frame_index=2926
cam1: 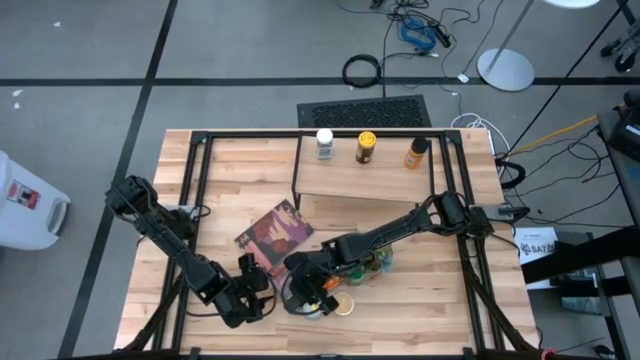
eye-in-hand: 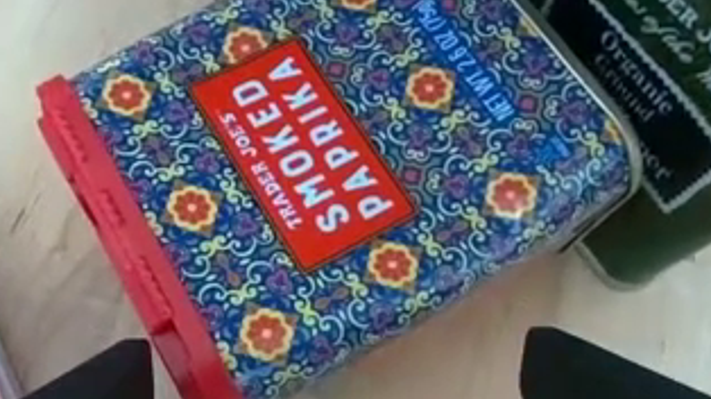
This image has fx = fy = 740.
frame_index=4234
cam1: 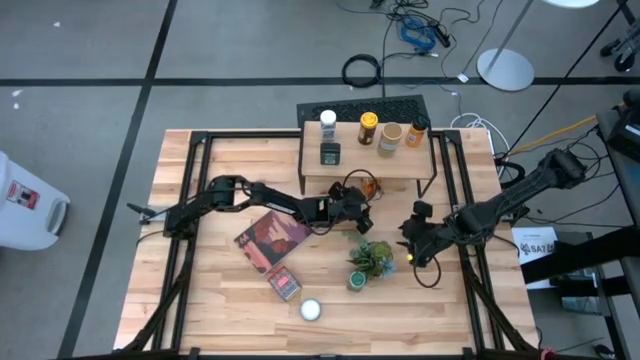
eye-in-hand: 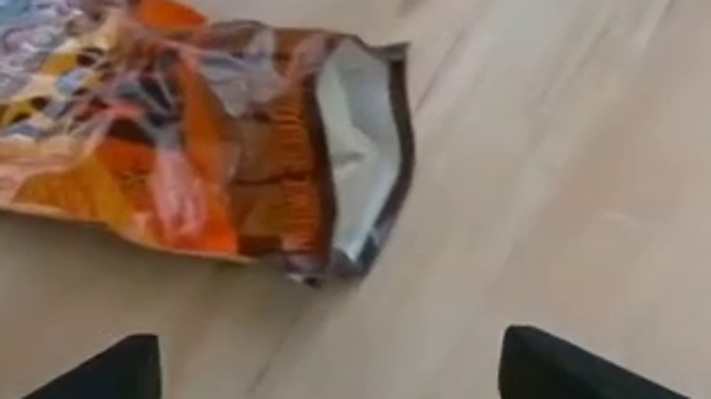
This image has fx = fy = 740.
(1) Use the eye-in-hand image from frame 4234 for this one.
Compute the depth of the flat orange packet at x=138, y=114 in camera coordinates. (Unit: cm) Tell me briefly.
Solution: The flat orange packet at x=138, y=114 is at a depth of 13.8 centimeters.
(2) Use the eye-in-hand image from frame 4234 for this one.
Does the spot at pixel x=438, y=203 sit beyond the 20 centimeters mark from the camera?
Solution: no
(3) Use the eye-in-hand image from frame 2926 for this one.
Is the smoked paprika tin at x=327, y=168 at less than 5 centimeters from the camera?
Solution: no
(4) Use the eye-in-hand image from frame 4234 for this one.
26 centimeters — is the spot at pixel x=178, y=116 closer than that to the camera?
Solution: yes
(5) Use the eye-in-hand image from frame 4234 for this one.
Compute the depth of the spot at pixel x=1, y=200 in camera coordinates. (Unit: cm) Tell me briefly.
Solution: The camera sees the spot at pixel x=1, y=200 at a depth of 13.5 centimeters.
